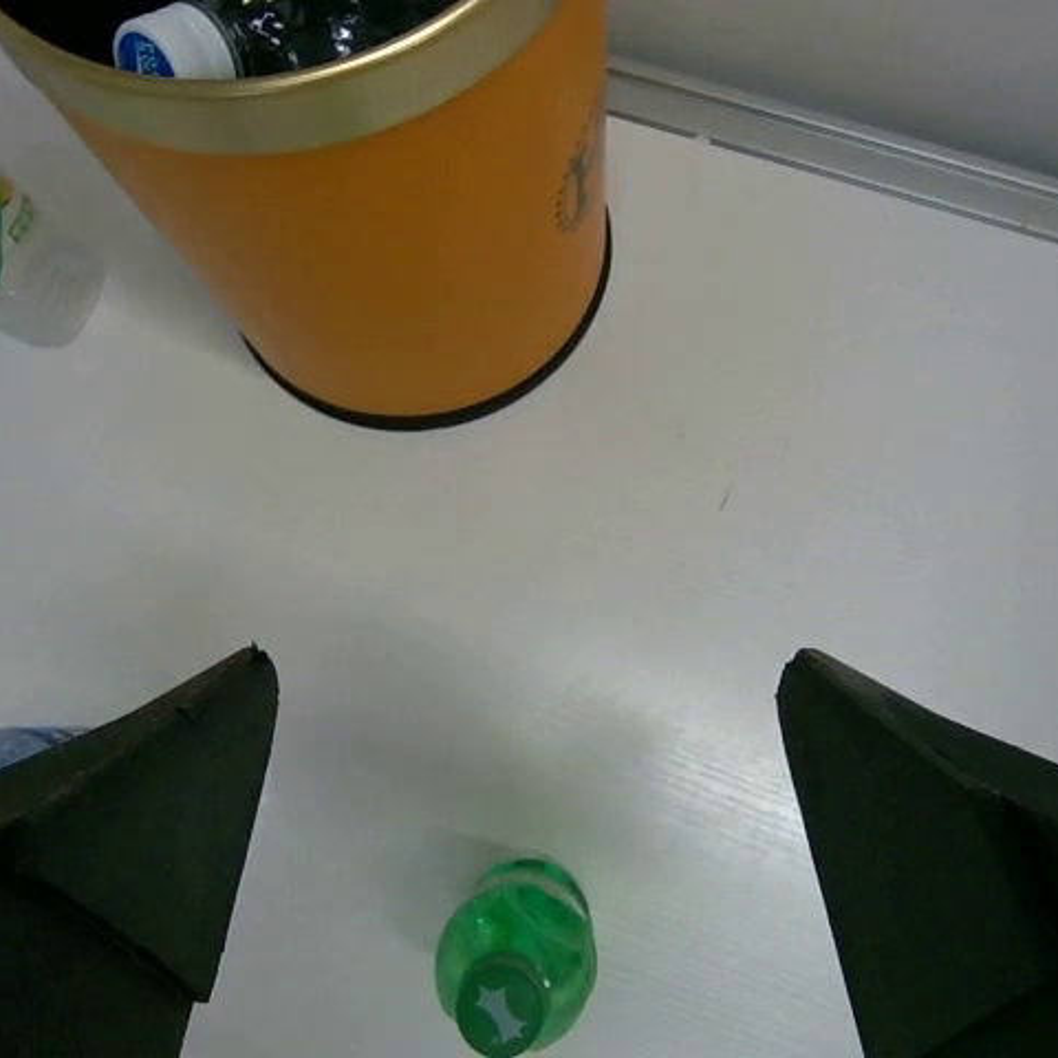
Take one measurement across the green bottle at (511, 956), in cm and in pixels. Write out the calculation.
Real span ≈ 6.2 cm
Opposite edges: (435, 956), (596, 956)
Span in pixels = 596 − 435 = 161 px
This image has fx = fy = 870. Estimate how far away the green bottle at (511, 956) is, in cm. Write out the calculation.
Depth = focal length × real span / span in pixels = 870 × 6.2 / 161 = 33.5 cm
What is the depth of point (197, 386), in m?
0.508
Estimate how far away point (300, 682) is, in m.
0.464
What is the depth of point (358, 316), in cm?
37.2
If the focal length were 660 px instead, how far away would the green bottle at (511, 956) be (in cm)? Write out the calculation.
Depth = focal length × real span / span in pixels = 660 × 6.2 / 161 = 25.4 cm
